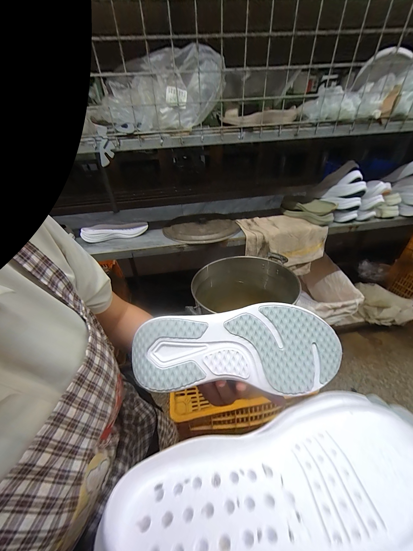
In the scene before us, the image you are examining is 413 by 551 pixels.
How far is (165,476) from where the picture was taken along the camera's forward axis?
0.18 meters

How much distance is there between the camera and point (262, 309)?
24.9 centimetres

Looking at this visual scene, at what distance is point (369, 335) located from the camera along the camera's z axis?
1.51m

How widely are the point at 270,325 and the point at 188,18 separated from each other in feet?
2.65

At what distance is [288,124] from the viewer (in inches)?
26.33

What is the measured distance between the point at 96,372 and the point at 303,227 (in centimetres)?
99.4

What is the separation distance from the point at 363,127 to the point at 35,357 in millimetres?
1065

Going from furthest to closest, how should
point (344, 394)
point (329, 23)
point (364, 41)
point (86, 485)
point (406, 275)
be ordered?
point (406, 275), point (364, 41), point (329, 23), point (344, 394), point (86, 485)

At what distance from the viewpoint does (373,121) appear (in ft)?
2.27

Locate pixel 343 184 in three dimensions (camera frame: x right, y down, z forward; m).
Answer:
(0.617, -0.409, 0.889)

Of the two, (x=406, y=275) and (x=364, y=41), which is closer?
(x=364, y=41)

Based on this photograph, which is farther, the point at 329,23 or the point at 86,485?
the point at 329,23

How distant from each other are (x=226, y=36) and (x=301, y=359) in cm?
83.8

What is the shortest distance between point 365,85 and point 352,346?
5.128 ft

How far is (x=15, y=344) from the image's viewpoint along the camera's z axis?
0.500 feet

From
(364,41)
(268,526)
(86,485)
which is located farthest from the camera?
(364,41)

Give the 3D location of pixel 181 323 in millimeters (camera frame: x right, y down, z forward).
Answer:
(-32, 62, 247)

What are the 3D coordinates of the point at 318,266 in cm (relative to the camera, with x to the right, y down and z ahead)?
(70.7, -5.3, 124.3)

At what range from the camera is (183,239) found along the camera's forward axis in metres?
0.88

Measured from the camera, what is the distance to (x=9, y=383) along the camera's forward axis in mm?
149

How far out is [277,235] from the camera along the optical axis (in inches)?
35.11

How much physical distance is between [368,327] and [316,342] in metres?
1.81

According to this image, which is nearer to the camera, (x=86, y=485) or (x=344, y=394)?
(x=86, y=485)
